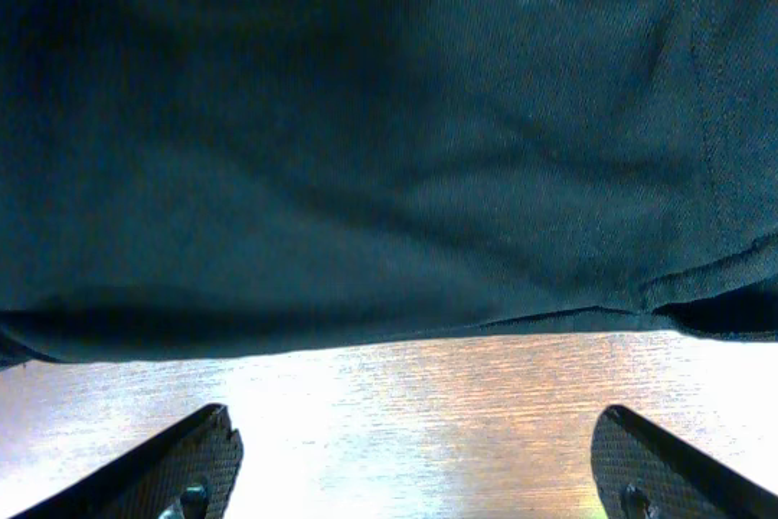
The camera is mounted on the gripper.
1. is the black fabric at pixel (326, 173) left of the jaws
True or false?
True.
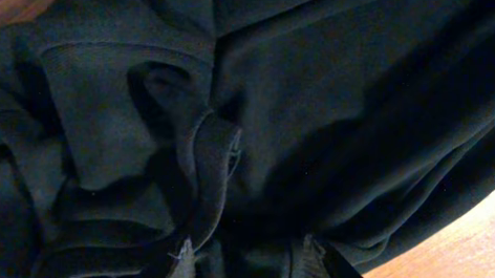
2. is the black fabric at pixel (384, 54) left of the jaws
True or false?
False.
